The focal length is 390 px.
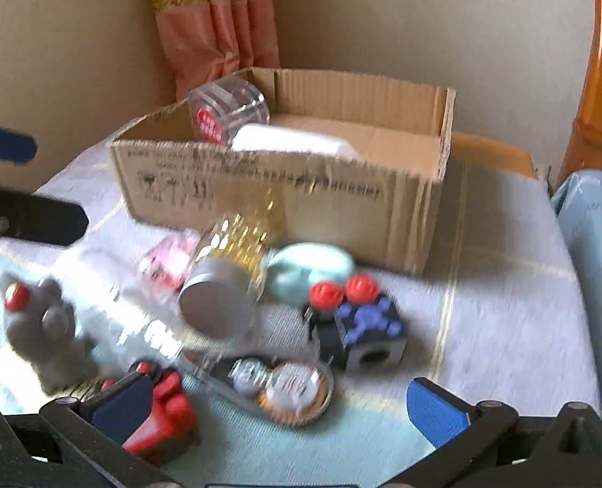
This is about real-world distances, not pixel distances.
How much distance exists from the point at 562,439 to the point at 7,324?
22.5cm

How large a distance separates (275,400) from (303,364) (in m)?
0.026

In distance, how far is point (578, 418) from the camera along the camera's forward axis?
7.1 cm

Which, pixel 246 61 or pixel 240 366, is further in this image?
pixel 246 61

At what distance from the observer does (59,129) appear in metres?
0.613

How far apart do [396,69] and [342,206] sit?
0.808 m

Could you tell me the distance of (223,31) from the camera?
69.4 centimetres

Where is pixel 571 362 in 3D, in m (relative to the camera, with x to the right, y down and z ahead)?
(0.178, 0.071, 0.205)

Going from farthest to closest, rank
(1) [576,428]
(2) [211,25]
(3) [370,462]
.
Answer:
(2) [211,25]
(3) [370,462]
(1) [576,428]

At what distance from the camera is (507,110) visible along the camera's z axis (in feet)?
2.765

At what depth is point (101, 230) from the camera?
32.4 centimetres

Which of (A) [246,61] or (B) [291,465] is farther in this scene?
(A) [246,61]

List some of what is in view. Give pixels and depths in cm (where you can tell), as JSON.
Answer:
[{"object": "clear plastic bottle", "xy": [125, 305]}, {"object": "red toy", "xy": [165, 416], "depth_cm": 16.2}]

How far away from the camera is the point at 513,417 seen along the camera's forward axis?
78 mm

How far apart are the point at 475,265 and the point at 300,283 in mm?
136

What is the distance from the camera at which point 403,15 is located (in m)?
0.816

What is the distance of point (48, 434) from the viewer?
0.068 metres

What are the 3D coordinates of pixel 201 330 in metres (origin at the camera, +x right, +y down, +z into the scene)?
(-0.053, 0.046, 0.202)
